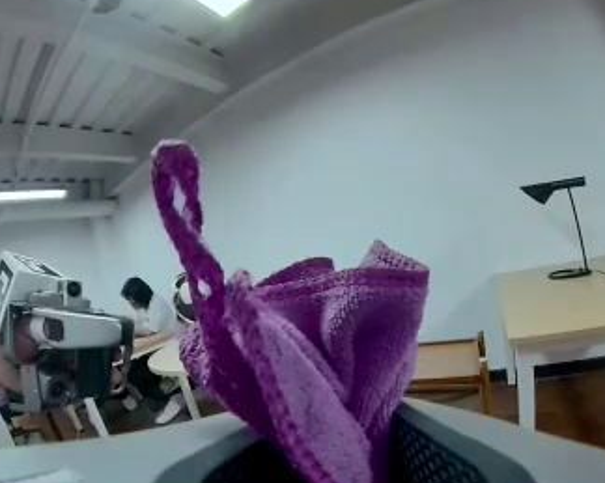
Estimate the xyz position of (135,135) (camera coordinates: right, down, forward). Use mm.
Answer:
(-1991, -1254, 3128)

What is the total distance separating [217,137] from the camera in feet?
8.616

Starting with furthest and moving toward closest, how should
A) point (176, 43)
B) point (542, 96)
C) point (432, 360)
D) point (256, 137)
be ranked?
point (256, 137) > point (176, 43) > point (542, 96) > point (432, 360)

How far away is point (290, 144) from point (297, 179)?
28.9 cm

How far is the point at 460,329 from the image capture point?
1483mm

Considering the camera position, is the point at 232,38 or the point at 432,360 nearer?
the point at 432,360

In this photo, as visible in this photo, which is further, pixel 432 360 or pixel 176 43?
pixel 176 43

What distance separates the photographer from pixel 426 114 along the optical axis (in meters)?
1.549

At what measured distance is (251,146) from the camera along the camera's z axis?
237.5 centimetres

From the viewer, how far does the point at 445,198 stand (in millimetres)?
1517

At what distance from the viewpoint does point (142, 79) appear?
221.5 centimetres

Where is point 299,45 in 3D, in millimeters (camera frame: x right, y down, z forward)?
(-67, -1428, 1875)

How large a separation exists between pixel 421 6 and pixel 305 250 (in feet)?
6.165

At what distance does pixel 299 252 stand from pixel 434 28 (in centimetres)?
182.2

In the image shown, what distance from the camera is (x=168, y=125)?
2768 mm

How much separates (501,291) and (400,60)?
1.560 metres

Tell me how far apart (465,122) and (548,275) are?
98.4cm

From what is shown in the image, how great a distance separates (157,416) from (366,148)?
2587 millimetres

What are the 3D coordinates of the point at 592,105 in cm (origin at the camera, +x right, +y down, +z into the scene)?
(153.7, -81.3, 97.7)

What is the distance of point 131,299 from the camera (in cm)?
209.1

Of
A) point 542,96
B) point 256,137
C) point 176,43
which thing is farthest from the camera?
point 256,137

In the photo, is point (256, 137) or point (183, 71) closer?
point (183, 71)

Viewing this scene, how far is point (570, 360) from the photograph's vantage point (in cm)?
107.9
